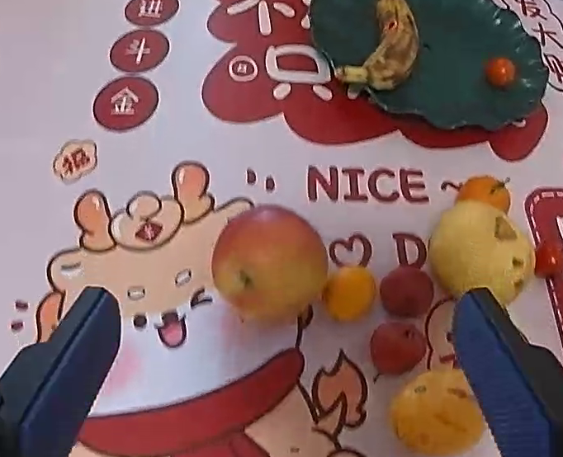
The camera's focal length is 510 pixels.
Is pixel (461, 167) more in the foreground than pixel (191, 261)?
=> No.
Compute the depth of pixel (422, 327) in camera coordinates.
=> About 0.318 meters.
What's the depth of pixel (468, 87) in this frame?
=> About 0.431 meters.
